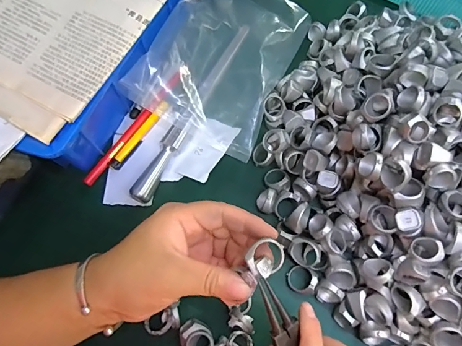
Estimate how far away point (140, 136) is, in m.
0.380
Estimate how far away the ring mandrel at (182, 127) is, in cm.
38.9
